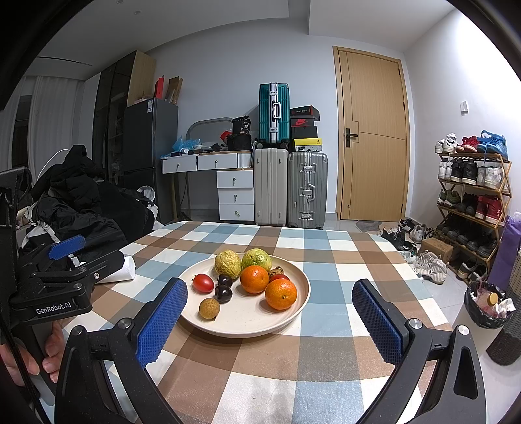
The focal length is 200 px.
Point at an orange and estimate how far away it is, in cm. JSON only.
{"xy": [254, 276], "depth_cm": 27.7}
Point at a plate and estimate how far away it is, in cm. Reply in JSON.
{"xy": [246, 315], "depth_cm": 24.3}
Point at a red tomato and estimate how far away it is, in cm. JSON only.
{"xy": [203, 283], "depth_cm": 27.8}
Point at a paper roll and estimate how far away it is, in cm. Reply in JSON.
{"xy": [127, 273], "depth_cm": 29.7}
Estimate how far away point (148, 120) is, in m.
1.65
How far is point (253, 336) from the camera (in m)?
0.19
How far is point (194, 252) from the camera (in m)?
0.43
